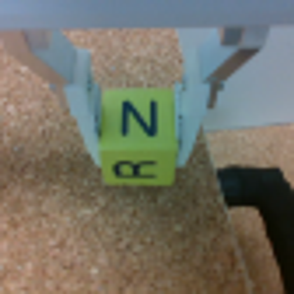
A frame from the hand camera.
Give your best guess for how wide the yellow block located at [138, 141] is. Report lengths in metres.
The yellow block located at [138, 141] has a width of 0.033 metres.
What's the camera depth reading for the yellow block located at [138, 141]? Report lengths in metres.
From the viewpoint of this photo, the yellow block located at [138, 141] is 0.174 metres away.
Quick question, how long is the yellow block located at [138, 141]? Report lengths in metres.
The longest measurement of the yellow block located at [138, 141] is around 0.050 metres.
